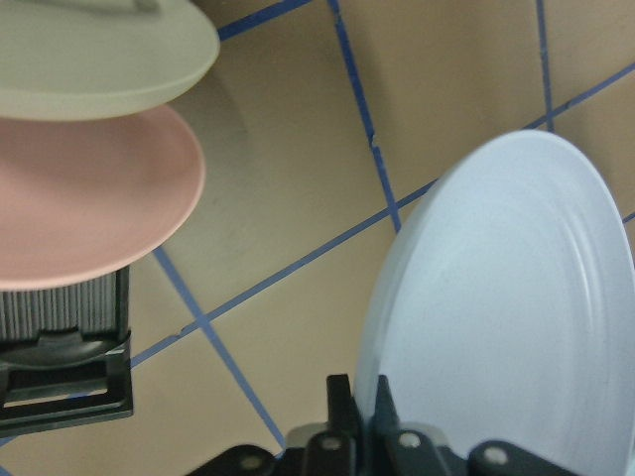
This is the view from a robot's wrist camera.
Which one is closer to the lens, the surface at <595, 235> or the surface at <323, 311>, in this image?
The surface at <595, 235> is closer.
At what distance from the camera does the surface at <105, 309> appear?
The surface at <105, 309> sits about 413 mm away.
Find the depth of the surface at <488, 251>.
Its depth is about 202 mm.
